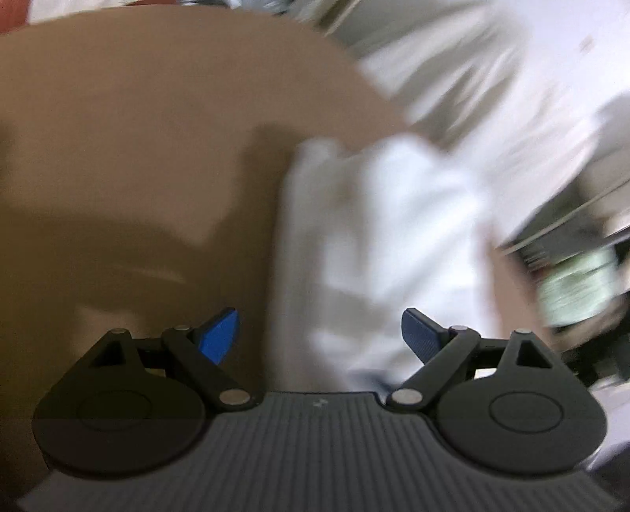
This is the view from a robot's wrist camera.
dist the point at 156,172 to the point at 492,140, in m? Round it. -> Between the point at 156,172 and the point at 492,140, the distance is 0.93 m.
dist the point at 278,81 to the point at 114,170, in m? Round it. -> Between the point at 278,81 and the point at 114,170, the distance is 0.25 m.
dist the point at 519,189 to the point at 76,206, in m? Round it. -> Between the point at 519,189 and the point at 76,206, the distance is 1.11 m.
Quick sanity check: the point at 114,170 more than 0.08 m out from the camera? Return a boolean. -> True
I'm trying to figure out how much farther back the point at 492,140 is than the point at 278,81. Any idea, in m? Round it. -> The point at 492,140 sits deeper in the scene than the point at 278,81, by 0.43 m.
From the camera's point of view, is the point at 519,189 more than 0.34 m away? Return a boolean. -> True
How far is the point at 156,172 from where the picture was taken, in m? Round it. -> The distance from the camera to the point at 156,172 is 0.17 m.
